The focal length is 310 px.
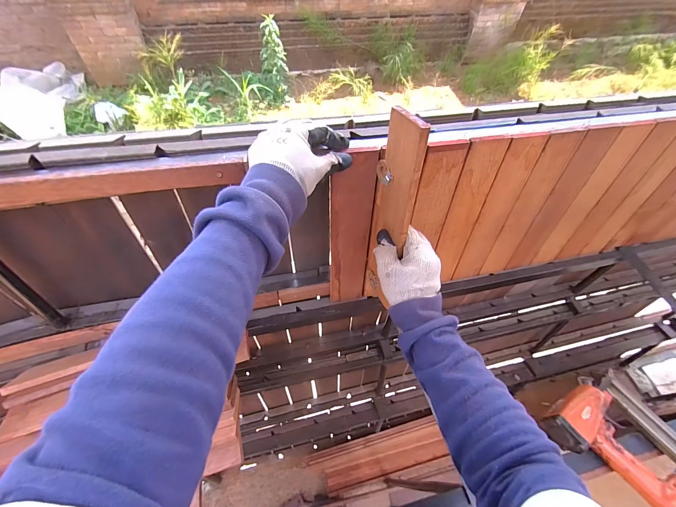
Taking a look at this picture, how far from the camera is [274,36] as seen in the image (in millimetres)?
2327

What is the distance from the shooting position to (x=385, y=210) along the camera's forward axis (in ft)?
1.490

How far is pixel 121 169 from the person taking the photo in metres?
0.385

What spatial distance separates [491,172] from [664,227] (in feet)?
1.901

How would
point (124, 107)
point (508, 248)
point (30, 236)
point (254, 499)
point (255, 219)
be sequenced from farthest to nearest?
1. point (124, 107)
2. point (254, 499)
3. point (508, 248)
4. point (30, 236)
5. point (255, 219)

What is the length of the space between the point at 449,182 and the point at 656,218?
58.5cm

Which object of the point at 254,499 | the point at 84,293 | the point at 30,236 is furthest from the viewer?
the point at 254,499

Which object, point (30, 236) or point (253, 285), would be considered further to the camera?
point (30, 236)

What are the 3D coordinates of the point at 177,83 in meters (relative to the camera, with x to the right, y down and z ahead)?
(-1.168, -1.239, 2.277)

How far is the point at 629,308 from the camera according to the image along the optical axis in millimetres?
1235

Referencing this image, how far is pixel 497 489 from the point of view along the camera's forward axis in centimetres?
31.5

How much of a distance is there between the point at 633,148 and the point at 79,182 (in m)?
0.834

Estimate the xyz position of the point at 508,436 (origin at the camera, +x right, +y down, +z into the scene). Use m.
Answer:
(0.185, 0.200, 0.335)

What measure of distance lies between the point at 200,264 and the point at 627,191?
778mm

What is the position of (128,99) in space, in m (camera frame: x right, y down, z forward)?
(-1.515, -1.110, 2.258)

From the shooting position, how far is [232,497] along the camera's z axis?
3.558 ft

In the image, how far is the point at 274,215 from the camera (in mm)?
311

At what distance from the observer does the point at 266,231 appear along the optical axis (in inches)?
11.96

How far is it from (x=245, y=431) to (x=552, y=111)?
110.8cm

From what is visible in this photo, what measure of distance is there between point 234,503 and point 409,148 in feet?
4.261

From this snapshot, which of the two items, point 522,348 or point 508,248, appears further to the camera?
point 522,348

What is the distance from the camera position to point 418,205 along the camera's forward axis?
1.645ft

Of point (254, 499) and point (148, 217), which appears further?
point (254, 499)
